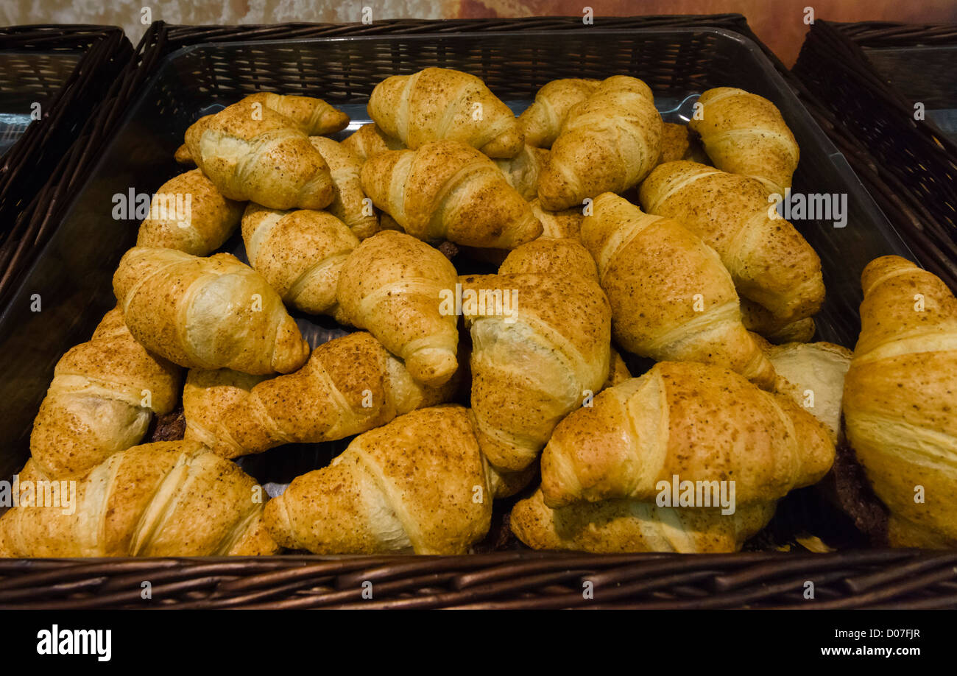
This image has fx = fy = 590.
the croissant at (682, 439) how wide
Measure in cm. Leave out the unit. 5.6
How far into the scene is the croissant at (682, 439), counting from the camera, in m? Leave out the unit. 0.276
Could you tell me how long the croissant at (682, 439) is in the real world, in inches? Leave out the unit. 5.3
